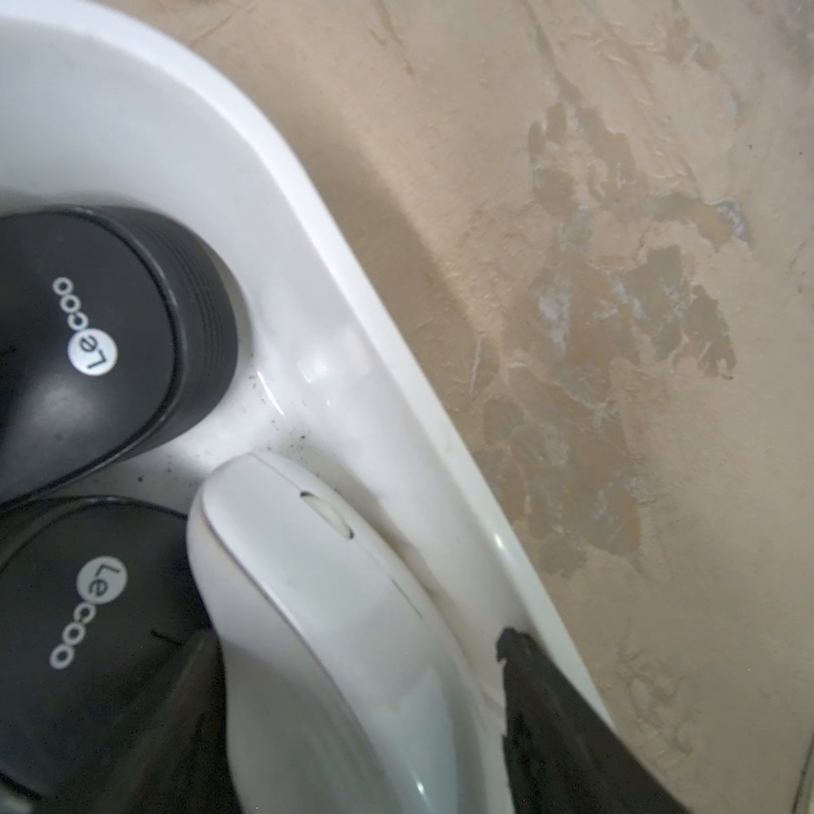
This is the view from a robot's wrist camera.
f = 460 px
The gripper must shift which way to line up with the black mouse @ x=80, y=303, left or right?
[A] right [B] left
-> B
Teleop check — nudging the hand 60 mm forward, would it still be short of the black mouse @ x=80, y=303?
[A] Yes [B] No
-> B
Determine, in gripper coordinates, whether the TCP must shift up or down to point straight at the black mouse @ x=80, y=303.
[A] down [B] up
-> B
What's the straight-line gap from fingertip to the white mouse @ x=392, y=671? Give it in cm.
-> 1.7 cm
